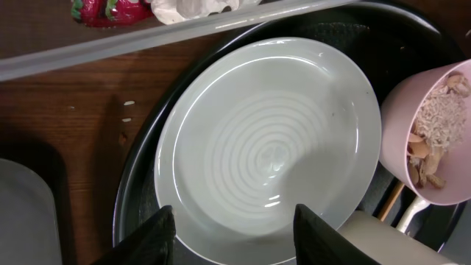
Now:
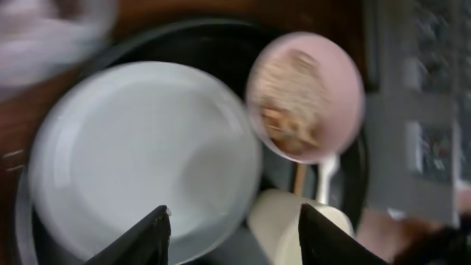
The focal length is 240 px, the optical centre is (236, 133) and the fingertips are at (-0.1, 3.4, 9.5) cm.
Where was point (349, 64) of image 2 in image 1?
out of view
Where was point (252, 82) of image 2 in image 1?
[409, 98]
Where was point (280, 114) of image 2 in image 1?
[417, 139]
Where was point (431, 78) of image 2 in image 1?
out of view
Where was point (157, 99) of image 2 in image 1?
[292, 84]
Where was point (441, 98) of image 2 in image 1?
out of view
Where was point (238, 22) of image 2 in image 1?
[419, 19]
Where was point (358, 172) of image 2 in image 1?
[446, 223]
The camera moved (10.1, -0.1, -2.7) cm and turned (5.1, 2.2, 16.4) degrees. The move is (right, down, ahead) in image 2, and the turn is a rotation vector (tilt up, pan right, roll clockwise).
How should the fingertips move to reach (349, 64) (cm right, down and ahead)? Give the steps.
Match in image 1: out of view, so can't triangulate
Depth by eye ≈ 23.6 cm
Right of the camera ≈ 11.3 cm
Down from the camera ≈ -6.8 cm
From the fingertips = (right, down, depth) - fingertips = (11.3, -6.8, 23.6) - (-0.1, 3.4, 9.5) = (11.4, -10.2, 14.1) cm
Between the fingers? no
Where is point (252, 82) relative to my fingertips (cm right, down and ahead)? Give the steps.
Match in image 1: (409, 98)
Lens distortion: small
Without the rotation = (409, 98) rotated by (-5.1, -2.2, -16.4) degrees = (380, 76)
Shift in x = 380 - 252 = 128 px
Pixels from centre = 380 - 236 = 144 px
Depth = (focal length × move right - pixels from centre × move ahead) / shift = (240 × 10.1 - 144 × (-2.7)) / 128 = (2424 - (-388.8)) / 128 = 2812.8 / 128 = 22.0 cm
Right of the camera = (x - centre x) × depth / focal length = (252 - 236) × 22.0 / 240 = 1.5 cm
Down from the camera = (y - centre y) × depth / focal length = (82 - 133) × 22.0 / 240 = -4.7 cm
From the fingertips = (right, down, depth) - fingertips = (1.5, -4.7, 22.0) - (-0.1, 3.4, 9.5) = (1.6, -8.1, 12.5) cm
Between the fingers? no
